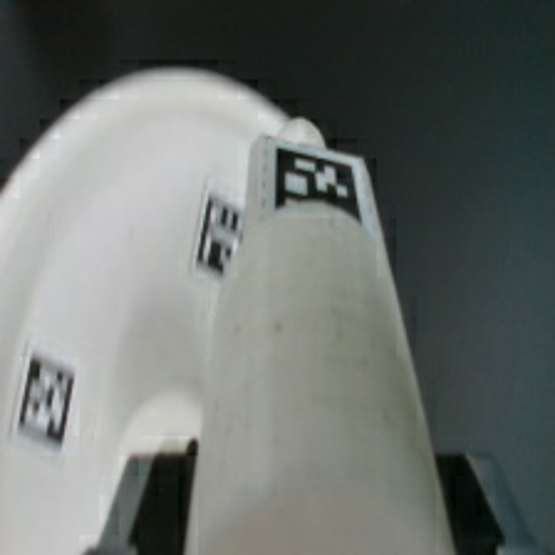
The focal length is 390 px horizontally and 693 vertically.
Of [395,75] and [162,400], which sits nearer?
[162,400]

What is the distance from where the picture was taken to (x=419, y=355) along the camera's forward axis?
0.187 meters

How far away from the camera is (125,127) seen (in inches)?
6.82

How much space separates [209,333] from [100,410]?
51mm

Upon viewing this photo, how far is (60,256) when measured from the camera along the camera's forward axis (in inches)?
6.90

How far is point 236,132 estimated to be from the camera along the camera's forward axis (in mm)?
177

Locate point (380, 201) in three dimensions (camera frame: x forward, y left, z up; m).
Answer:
(0.192, -0.048, 0.020)

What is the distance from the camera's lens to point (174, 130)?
17.8cm

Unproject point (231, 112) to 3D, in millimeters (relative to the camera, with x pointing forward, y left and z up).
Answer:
(172, 22, 40)

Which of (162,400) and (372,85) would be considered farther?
(372,85)

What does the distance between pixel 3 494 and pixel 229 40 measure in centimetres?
15.3

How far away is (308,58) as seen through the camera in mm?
195

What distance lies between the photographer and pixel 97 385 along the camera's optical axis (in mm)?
174

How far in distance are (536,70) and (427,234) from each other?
3.01 inches

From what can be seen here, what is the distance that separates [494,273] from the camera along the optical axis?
0.192m
